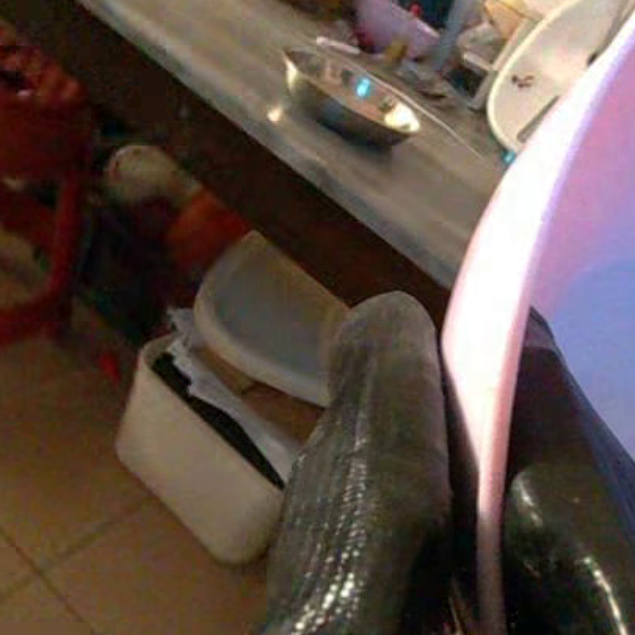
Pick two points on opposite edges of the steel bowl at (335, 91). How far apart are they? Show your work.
Real span ~ 11.8 cm
Endpoints: (285, 64), (411, 134)
Span in pixels = sqrt((411 - 285)**2 + (134 - 64)**2) = 144 px
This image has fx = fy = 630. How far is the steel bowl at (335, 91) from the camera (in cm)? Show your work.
Depth = focal length * real span / span in pixels = 630 * 11.8 / 144 = 51.6 cm
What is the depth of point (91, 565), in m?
0.86
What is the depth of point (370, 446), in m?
0.06
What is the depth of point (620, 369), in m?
0.13
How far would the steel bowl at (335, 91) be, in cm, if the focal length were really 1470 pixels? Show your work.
Depth = focal length * real span / span in pixels = 1470 * 11.8 / 144 = 120.5 cm
